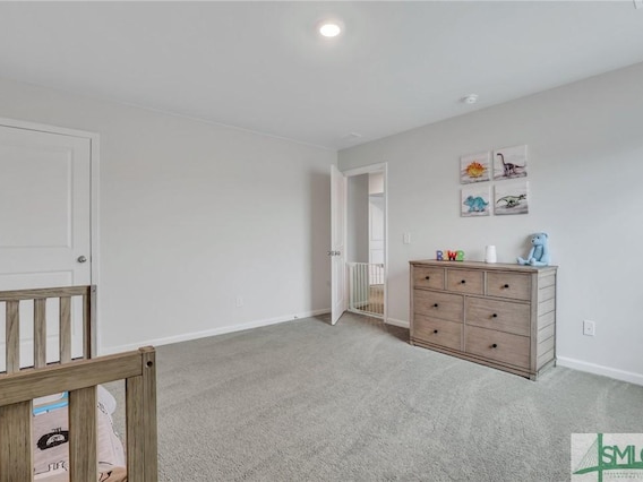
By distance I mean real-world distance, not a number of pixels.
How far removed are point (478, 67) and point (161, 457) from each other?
3170 mm

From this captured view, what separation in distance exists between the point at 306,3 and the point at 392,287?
311 cm

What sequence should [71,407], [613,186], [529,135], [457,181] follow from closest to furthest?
[71,407]
[613,186]
[529,135]
[457,181]

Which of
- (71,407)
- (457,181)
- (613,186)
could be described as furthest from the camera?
(457,181)

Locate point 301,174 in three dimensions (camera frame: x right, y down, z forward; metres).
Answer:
(-0.26, -0.89, 4.42)

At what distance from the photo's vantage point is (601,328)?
99.8 inches

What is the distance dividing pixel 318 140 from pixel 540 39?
2.68 meters

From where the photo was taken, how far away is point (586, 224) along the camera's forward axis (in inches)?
102

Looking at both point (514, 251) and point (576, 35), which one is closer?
point (576, 35)

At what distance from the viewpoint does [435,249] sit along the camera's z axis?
11.9 feet

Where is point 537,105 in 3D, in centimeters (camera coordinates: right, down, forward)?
(188, -118, 285)

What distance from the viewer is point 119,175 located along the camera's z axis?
3081 mm

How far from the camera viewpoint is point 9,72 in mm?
2532

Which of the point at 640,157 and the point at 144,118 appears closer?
the point at 640,157

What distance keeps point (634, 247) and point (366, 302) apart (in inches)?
137

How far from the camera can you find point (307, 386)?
2.41m

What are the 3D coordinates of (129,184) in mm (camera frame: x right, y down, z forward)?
(-1818, -530, 3139)

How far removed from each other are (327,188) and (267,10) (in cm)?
295

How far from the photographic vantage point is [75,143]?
2881 mm

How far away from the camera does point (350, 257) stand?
5507mm

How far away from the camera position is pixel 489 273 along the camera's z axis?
274cm

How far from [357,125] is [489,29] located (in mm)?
1825

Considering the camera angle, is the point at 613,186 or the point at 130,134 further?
the point at 130,134
